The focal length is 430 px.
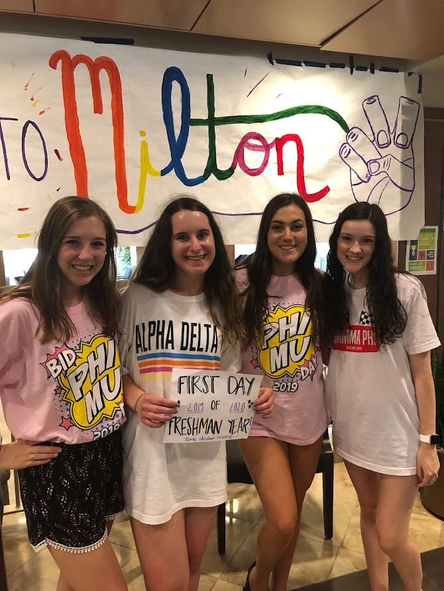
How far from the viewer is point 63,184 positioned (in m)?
1.60

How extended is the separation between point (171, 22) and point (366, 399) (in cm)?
145

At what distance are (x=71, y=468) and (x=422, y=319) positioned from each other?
1.13m

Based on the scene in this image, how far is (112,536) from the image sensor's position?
6.85ft

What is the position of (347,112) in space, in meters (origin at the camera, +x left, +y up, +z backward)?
(-0.55, 0.81, -1.89)

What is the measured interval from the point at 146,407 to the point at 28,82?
1209 millimetres

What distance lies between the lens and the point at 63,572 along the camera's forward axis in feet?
3.68

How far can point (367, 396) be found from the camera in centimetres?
140

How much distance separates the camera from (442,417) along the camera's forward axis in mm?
2191

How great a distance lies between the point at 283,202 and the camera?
4.76 ft

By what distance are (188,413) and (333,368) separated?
57 centimetres

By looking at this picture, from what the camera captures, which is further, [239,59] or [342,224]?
[239,59]

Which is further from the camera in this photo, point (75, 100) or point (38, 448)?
point (75, 100)

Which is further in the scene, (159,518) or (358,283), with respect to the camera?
(358,283)

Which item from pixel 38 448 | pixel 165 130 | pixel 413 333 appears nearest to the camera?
pixel 38 448

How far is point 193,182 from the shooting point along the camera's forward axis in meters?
1.74

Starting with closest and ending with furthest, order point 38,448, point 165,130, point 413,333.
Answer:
1. point 38,448
2. point 413,333
3. point 165,130

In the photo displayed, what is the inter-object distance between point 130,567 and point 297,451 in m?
1.03

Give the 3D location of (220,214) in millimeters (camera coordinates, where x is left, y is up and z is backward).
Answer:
(7, 338, -1785)

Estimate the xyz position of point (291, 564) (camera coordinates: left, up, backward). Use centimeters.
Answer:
(-31, -119, -189)

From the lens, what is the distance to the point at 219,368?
51.4 inches

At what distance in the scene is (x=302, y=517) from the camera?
2229 millimetres

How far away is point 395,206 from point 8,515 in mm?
2469
